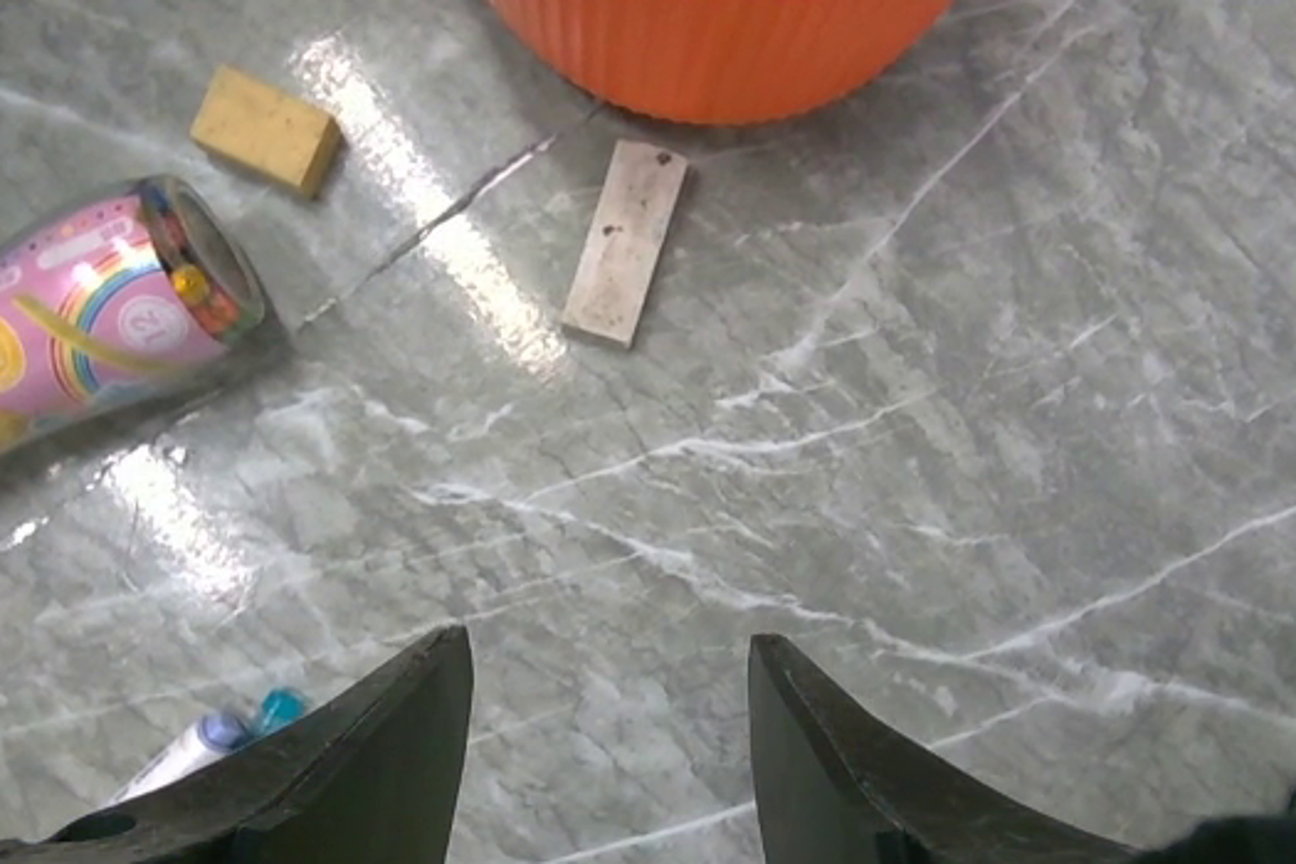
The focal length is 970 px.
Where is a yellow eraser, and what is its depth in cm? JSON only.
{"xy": [260, 129], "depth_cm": 25.7}
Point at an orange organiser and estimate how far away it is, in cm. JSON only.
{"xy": [687, 33], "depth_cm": 20.2}
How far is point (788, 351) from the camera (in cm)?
28.1
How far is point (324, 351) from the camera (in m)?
0.272
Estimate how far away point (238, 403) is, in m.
0.271
